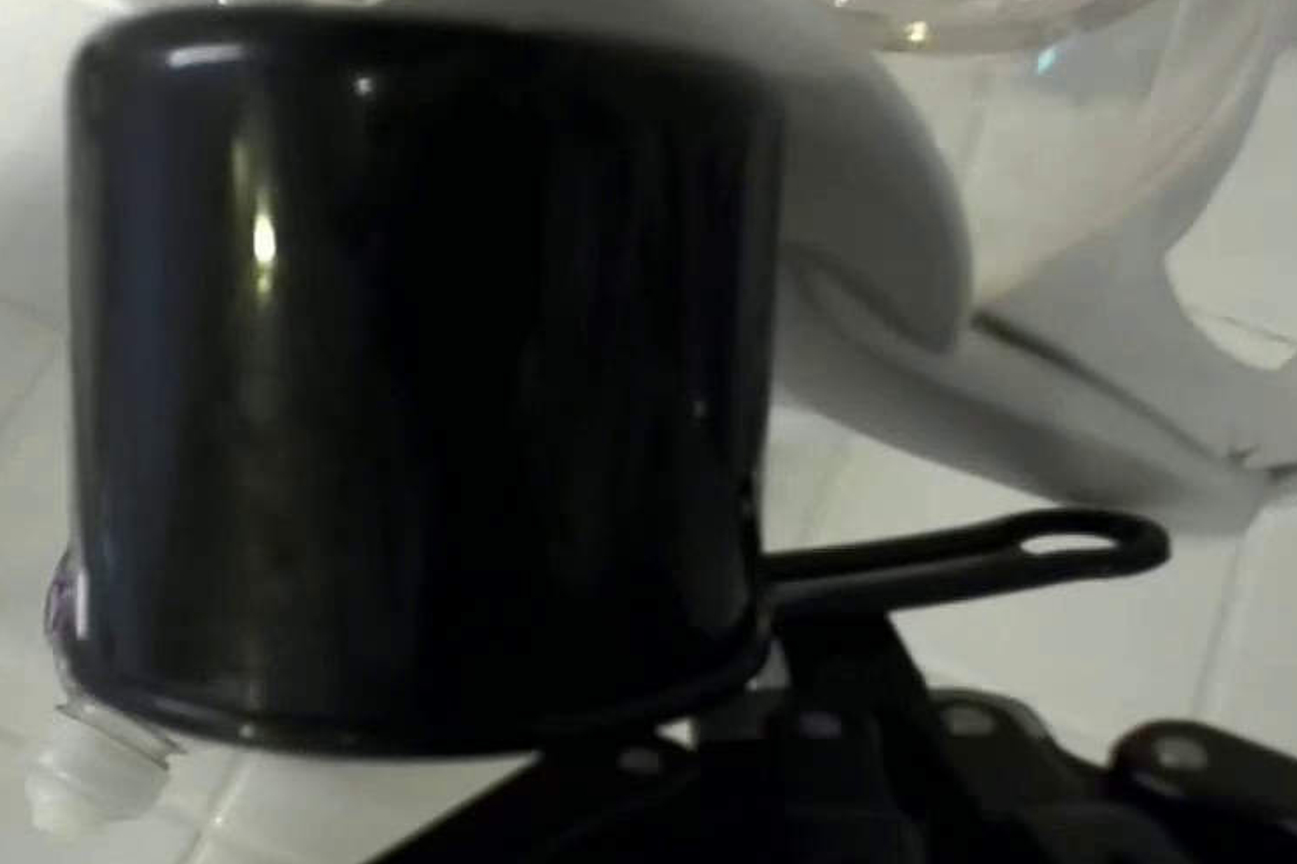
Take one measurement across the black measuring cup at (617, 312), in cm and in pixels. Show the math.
Physical span ≈ 6.2 cm
Endpoints: (604, 733), (626, 44)
Apparent span = √((626 − 604)² + (733 − 44)²) = 689 px
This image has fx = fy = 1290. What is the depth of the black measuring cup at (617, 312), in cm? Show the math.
Distance from the camera = focal length × physical span / apparent span = 1290 × 6.2 / 689 = 11.6 cm
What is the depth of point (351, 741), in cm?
11.4
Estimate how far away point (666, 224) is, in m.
0.117
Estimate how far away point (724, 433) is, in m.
0.126
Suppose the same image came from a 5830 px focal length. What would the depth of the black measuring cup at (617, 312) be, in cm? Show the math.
Distance from the camera = focal length × physical span / apparent span = 5830 × 6.2 / 689 = 52.5 cm
